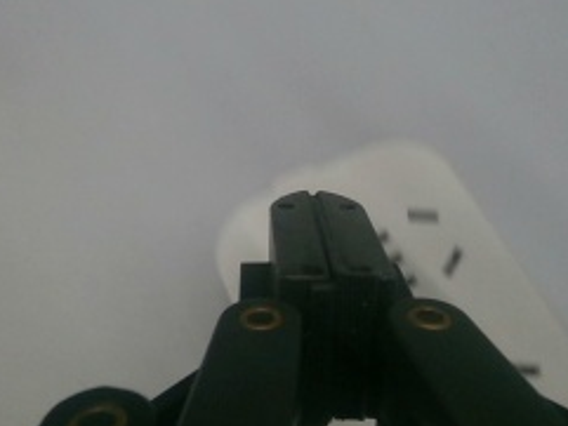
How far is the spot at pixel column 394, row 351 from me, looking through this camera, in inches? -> 2.7 in.
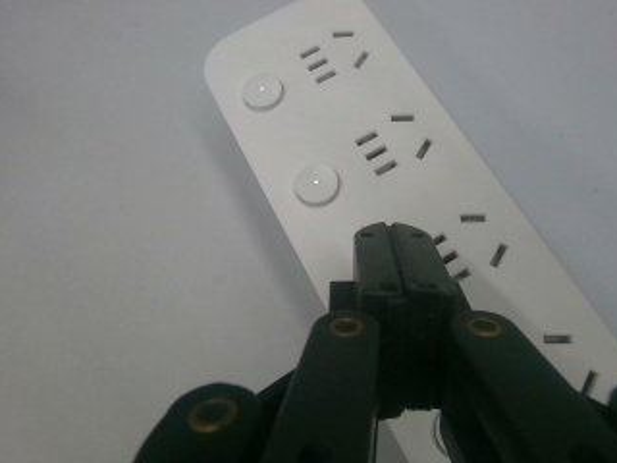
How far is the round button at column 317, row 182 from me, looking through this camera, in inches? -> 5.3 in.
